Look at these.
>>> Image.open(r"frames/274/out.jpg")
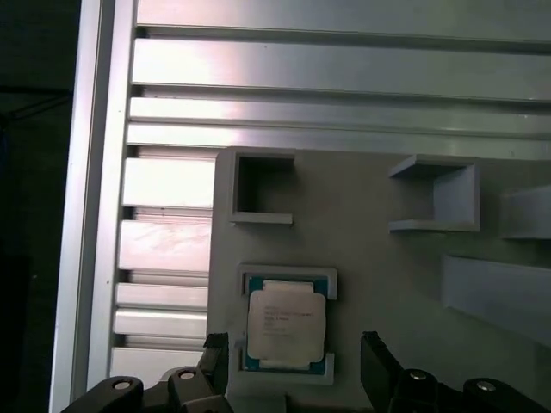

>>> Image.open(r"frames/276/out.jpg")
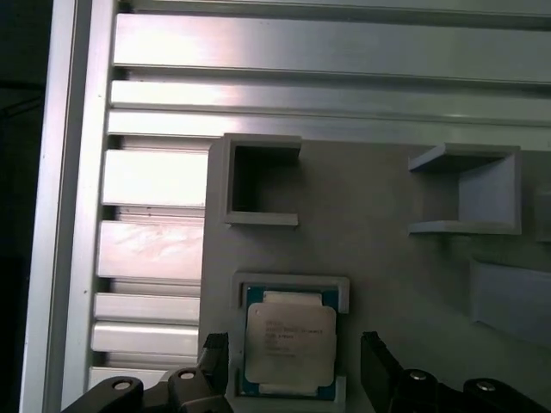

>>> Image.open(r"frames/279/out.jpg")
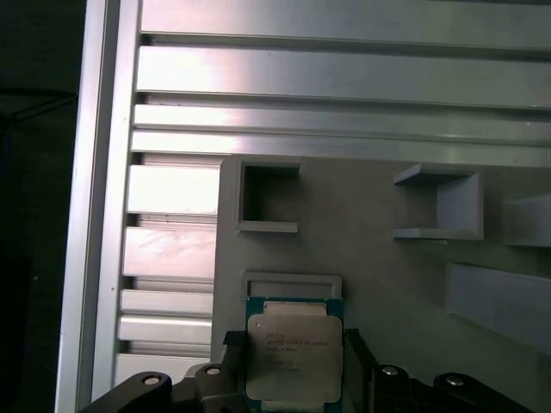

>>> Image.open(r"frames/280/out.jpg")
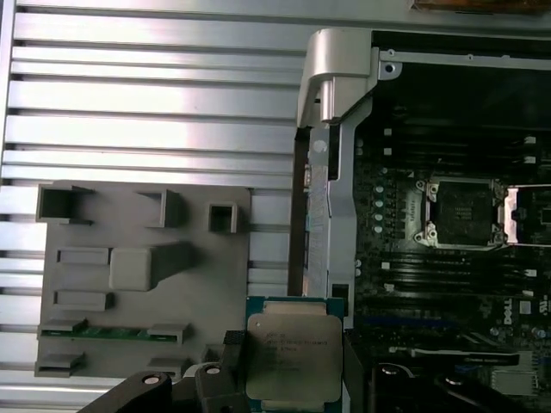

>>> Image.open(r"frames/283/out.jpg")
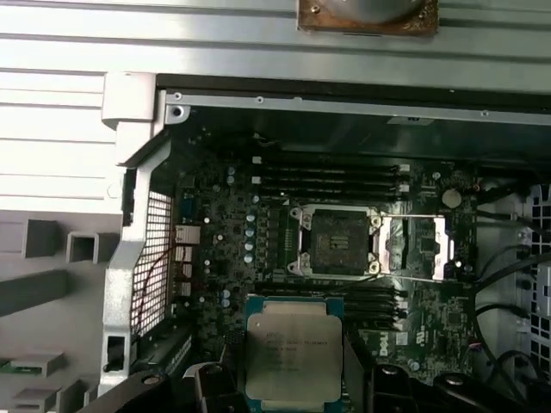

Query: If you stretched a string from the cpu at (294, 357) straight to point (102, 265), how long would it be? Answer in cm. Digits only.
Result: 28.7
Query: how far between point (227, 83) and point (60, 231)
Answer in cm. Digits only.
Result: 27.5
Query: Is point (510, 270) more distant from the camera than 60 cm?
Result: no
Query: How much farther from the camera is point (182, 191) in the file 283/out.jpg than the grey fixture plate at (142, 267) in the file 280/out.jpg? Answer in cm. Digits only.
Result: 11.2
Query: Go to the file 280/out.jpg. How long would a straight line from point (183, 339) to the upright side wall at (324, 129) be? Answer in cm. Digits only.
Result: 25.4
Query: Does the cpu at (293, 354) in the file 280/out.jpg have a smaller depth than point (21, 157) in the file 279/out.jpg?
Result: yes
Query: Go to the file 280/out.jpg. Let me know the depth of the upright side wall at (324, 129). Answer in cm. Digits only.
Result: 22.6
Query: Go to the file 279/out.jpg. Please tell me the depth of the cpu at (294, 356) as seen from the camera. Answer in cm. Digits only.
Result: 14.9
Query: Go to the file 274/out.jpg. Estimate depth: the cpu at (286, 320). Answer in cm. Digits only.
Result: 19.1
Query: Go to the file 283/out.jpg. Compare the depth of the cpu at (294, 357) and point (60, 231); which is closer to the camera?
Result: cpu at (294, 357)
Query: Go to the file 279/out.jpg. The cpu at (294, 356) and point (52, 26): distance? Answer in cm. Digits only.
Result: 140.6
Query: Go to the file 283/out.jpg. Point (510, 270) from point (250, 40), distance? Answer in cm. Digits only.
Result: 35.0
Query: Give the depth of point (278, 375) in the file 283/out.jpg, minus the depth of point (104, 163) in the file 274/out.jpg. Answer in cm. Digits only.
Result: -6.9
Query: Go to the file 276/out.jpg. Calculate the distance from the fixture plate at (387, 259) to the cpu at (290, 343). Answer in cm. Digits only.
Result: 6.7
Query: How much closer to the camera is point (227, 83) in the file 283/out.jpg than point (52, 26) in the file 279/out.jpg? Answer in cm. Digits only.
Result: 92.2
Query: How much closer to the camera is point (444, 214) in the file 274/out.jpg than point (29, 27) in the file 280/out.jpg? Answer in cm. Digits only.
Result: 19.2
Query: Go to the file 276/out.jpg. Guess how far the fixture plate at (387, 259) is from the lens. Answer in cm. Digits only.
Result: 18.0
